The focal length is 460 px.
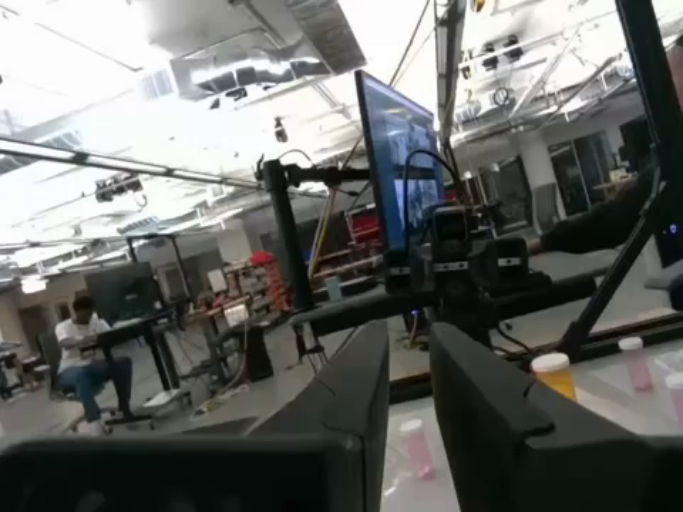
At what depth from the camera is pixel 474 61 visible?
4.180m

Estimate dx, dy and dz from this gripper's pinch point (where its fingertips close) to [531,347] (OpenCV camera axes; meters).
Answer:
(0.246, 0.106, 0.510)

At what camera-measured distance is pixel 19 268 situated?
14.981 ft

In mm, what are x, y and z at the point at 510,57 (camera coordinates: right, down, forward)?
(1559, -1832, 4162)

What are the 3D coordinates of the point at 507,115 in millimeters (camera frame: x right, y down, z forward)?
(1543, -1302, 4195)

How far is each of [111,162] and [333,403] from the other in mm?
4801

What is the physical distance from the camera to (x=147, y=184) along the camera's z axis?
4616 millimetres

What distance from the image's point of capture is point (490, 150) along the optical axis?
4.193 metres

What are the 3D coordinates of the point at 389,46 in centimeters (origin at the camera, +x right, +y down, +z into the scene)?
(38.7, -168.4, 368.3)

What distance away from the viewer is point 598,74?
13.351ft

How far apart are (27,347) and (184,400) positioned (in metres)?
2.013

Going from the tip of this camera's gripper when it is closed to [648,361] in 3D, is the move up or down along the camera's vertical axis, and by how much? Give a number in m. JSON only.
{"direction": "down", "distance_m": 0.096}

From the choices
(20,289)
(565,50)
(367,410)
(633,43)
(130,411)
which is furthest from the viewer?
(20,289)

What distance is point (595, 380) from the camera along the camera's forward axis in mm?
480

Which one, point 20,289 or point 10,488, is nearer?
point 10,488

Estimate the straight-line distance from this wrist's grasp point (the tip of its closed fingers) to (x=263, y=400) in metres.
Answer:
3.191

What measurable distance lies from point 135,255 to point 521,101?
3.971 meters

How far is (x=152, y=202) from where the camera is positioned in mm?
4630

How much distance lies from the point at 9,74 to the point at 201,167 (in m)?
1.660

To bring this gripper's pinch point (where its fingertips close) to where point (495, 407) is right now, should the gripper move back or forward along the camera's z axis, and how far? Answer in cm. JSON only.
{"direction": "back", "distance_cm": 4.4}

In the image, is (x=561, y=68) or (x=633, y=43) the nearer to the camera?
(x=633, y=43)

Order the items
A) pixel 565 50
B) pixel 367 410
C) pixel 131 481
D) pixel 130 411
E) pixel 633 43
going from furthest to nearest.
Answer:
pixel 565 50 > pixel 130 411 > pixel 633 43 > pixel 367 410 > pixel 131 481

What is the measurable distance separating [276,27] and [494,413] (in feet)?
12.240

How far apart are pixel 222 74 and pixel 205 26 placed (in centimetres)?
37.3

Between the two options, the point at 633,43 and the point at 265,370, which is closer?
the point at 633,43

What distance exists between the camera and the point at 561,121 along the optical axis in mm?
4142

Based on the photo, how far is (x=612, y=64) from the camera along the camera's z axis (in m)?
4.045
